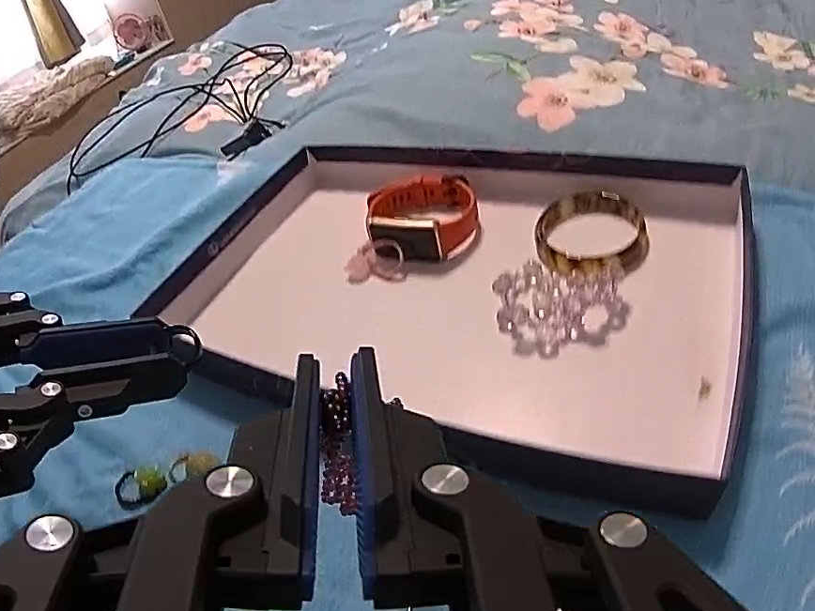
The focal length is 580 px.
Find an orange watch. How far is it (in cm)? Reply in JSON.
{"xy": [444, 237], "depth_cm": 30.9}
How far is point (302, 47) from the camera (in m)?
1.110
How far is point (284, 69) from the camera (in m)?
1.046
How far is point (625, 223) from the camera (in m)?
0.289
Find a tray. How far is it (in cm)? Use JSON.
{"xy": [637, 416], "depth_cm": 20.0}
